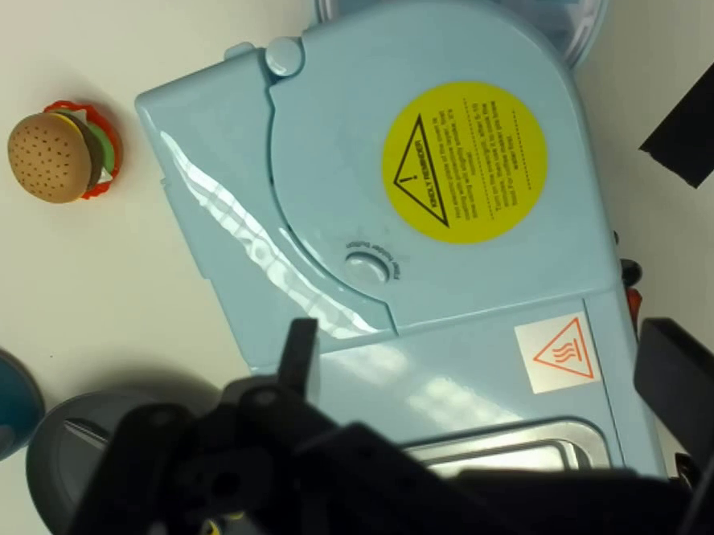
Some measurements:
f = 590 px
1. The lid @ <359, 172> — depth? A rough figure will do. Don't use digits.
Twenty-four centimetres
2. What's the length of the vector from the spot at <618, 323> to the lid @ <359, 172>? A rough figure will do. Don't use digits.
Thirteen centimetres
3. Depth to the spot at <383, 483>, please. A rough figure will do. Don't use digits.
Nine centimetres
4. Nearer to camera: the spot at <627, 218>, or the spot at <426, 251>?
The spot at <426, 251>
5. For my depth test, please say which of the spot at <407, 236> and the spot at <170, 381> is the farther object.
The spot at <170, 381>
6. How far off is the spot at <402, 10> from whoever took this picture? A rough figure will do. Don't use digits.
Twenty-two centimetres
